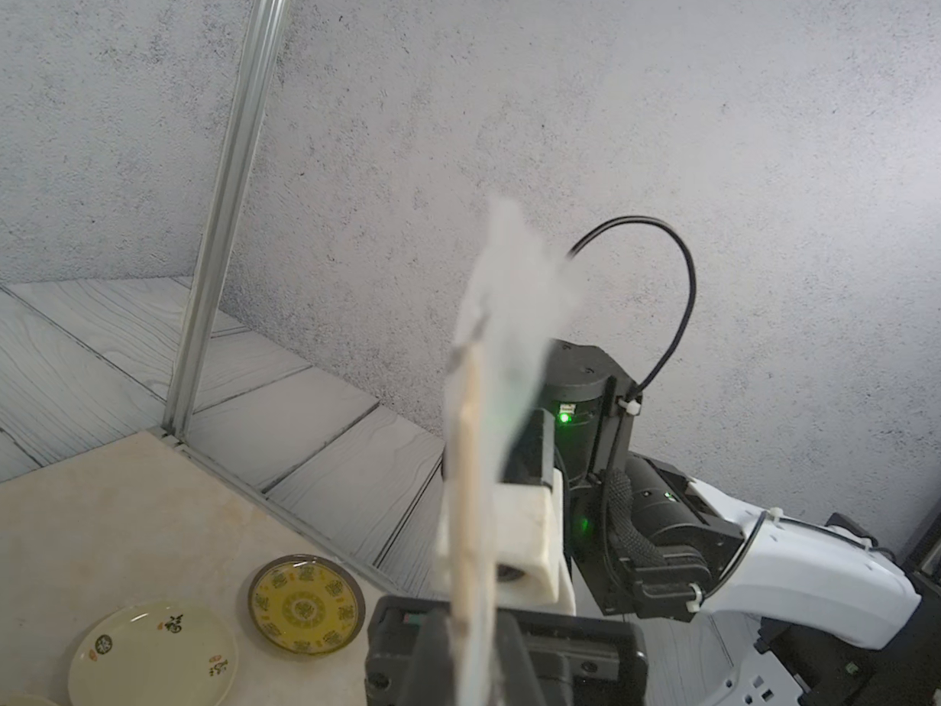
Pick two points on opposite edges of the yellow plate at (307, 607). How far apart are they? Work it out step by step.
Physical size ≈ 12.1 cm
Edge pixels: (306, 555), (306, 653)
Size in pixels = 653 − 555 = 98 px
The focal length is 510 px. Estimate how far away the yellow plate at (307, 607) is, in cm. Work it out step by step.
Depth = focal length × physical size ÷ size in pixels = 510 × 12.1 ÷ 98 = 63.0 cm
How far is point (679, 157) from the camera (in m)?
0.600
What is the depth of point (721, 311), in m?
0.611
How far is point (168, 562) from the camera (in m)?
0.642
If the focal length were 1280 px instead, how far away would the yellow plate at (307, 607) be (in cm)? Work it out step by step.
Depth = focal length × physical size ÷ size in pixels = 1280 × 12.1 ÷ 98 = 158.0 cm
